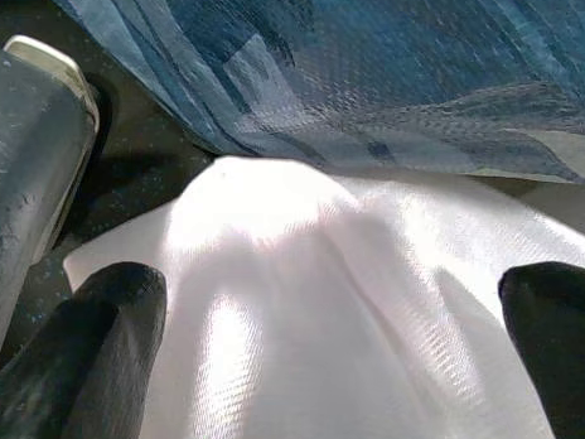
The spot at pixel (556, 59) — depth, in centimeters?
10.4
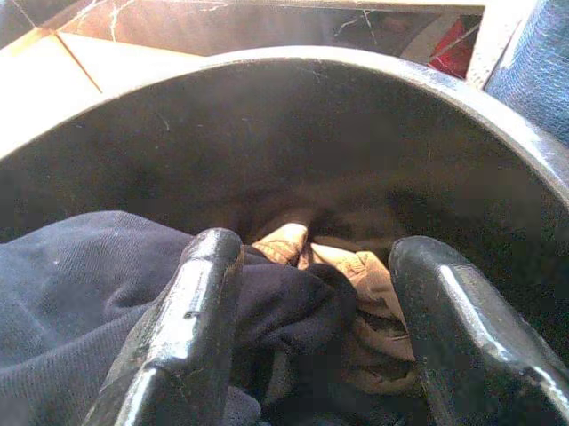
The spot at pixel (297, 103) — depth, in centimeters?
16.9
